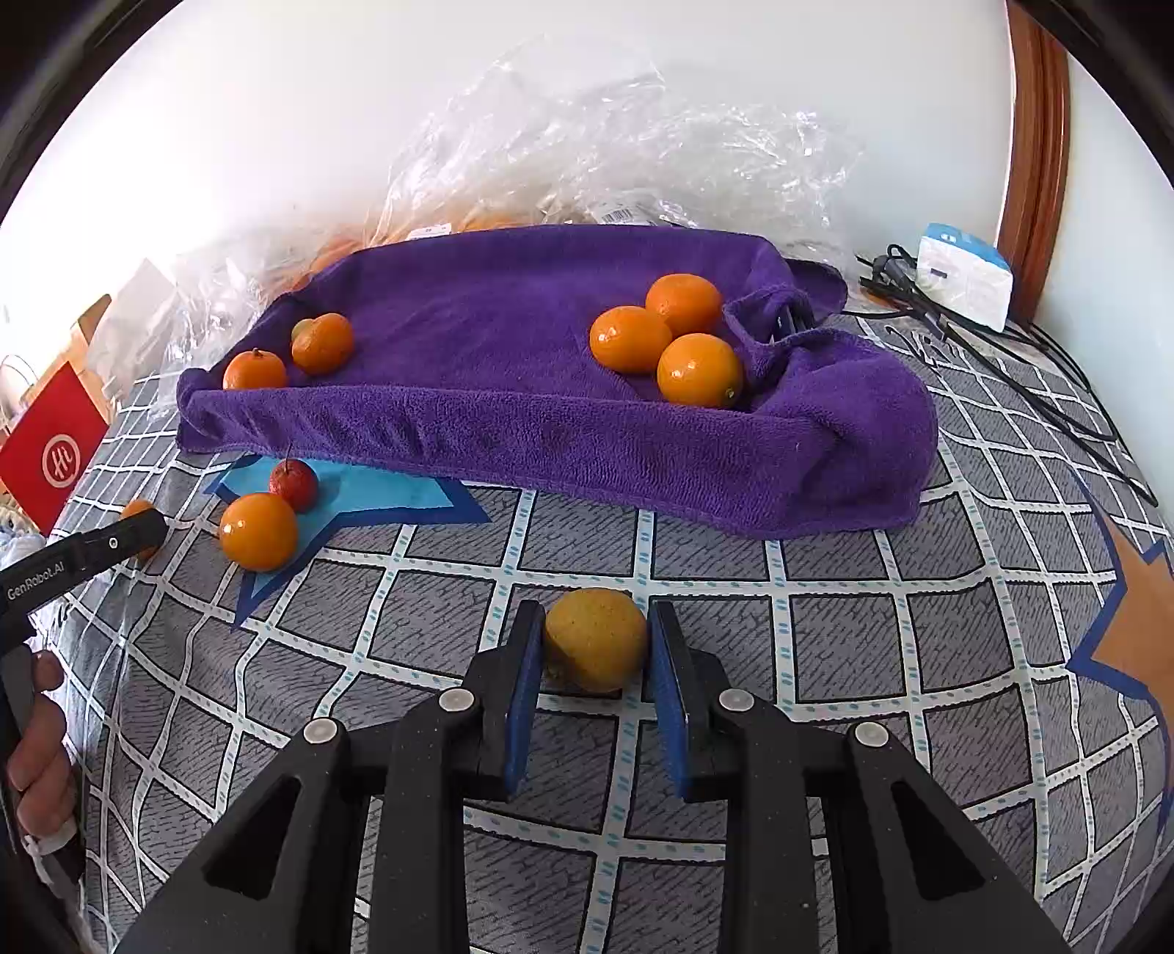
Set the gripper width for the matte yellowish round fruit at [596, 634]: how wide is it?

2.6 cm.

Do you think the small red fruit at [295, 481] or the matte yellowish round fruit at [596, 634] is closer to the camera?

The matte yellowish round fruit.

Can you measure the shiny orange at [698, 369] to the towel at [470, 376]?

11.1 cm.

Camera-to-shiny orange at [698, 369] range?

16.2 cm.

